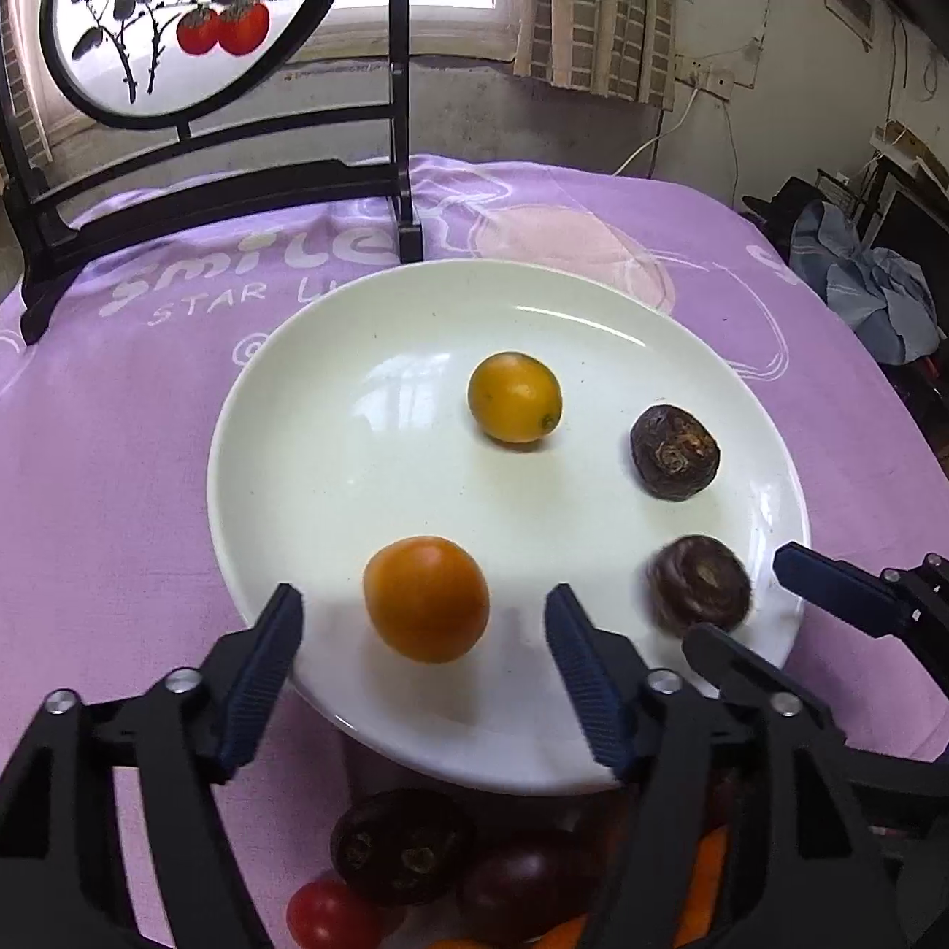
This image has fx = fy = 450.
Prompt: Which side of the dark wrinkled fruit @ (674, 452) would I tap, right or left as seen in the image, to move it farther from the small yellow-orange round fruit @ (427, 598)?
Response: Left.

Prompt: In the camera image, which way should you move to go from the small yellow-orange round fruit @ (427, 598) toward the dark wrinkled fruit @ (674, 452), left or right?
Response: Right.

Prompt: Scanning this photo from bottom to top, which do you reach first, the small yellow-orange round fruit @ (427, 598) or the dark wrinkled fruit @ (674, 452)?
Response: The small yellow-orange round fruit.

